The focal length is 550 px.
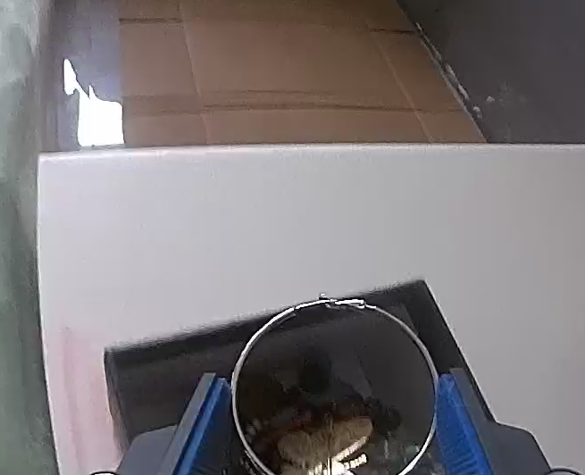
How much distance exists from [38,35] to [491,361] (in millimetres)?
376

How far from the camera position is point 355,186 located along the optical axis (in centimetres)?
27.5

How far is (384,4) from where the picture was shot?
126.8 cm

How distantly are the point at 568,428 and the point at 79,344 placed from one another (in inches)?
8.62

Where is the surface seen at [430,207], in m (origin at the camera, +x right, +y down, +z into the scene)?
(0.072, -0.016, 0.281)

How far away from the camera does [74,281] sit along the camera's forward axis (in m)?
0.206

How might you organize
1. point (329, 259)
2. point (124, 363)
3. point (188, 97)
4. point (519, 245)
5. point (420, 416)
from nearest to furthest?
1. point (124, 363)
2. point (420, 416)
3. point (329, 259)
4. point (519, 245)
5. point (188, 97)

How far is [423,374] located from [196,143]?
74.9 cm

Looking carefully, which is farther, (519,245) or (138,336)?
(519,245)

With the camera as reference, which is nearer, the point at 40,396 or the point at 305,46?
the point at 40,396

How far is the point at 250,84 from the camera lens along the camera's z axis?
973 millimetres

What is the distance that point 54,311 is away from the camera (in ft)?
0.643

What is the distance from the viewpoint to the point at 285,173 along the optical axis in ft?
0.878

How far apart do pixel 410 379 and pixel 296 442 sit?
0.043 metres

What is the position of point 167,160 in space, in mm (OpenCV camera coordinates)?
(-59, -36, 253)

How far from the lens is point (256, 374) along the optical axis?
0.171m

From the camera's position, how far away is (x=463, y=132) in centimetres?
105.4

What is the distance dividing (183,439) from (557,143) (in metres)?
0.948

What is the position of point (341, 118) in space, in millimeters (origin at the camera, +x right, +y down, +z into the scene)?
(88, -217, 980)

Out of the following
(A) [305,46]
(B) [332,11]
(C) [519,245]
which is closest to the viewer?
(C) [519,245]

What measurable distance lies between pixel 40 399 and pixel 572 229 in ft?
0.984

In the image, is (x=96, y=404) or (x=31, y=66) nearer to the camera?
(x=96, y=404)

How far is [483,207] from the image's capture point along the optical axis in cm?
29.3
